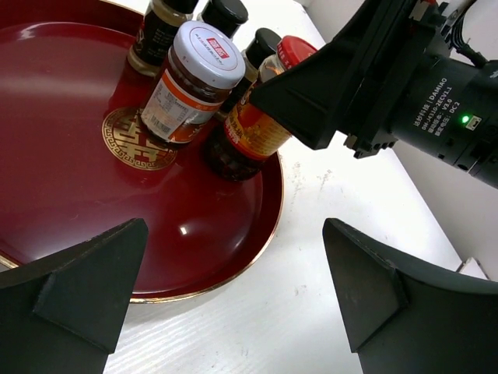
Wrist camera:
how far is the hand from the black cap at (261, 47) at the finger tips -> ~20 centimetres
Tell me the gap between the fingertips and the jar at (203, 66). -> ~13 centimetres
Must the end effector translate rightward to align with the black-capped bottle at (165, 15)? Answer yes or no. -> no
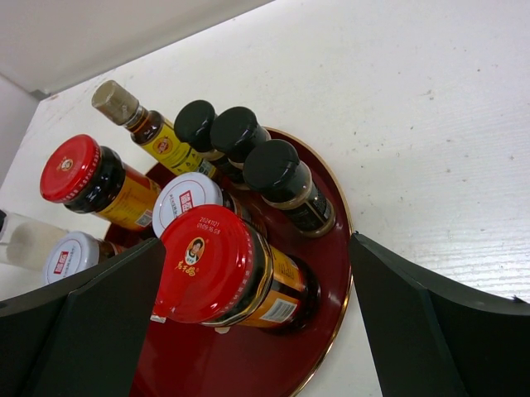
how far is the hand from the red-lidded jar at (225, 279) at the finger tips -> ~3 centimetres
Tell me the gap between the fingertips and the white-lidded jar at (192, 189). -> ~12 centimetres
Must the end effector translate rightward to align with the round red tray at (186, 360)? Answer yes or no. -> no
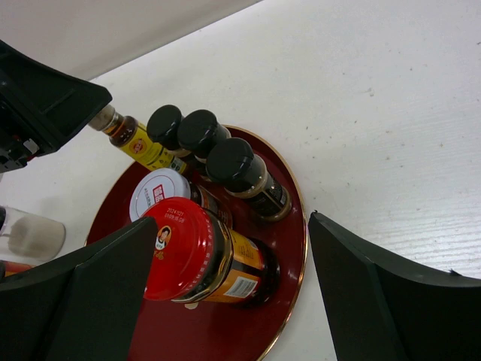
how far is the hand from the red-capped jar at (204, 261) at the finger tips -> ~4 centimetres
Tell me the gap between the fingertips and the round red tray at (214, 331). -> ~19 centimetres
Must the end effector translate rightward to align with the white-lidded jar at (162, 183)? Answer yes or no. -> no
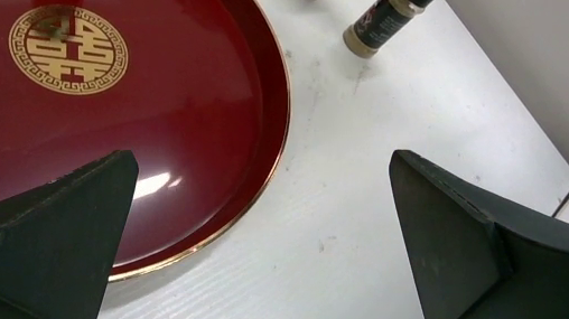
how far is the hand from the gold emblem at the finger tips -> ~19 centimetres
Tell me the gap between the fingertips and the round red tray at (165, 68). -> ~18 centimetres
